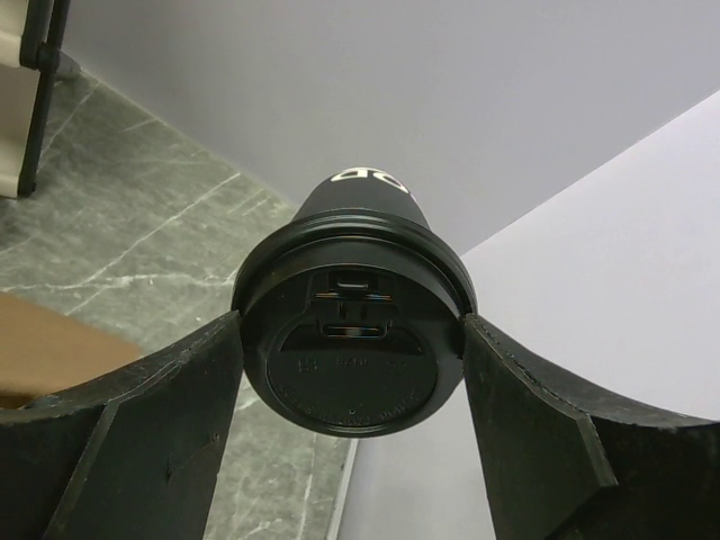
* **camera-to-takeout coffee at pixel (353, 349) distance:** 14.5 centimeters
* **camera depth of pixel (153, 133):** 68.6 centimeters
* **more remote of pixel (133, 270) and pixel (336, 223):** Pixel (133, 270)
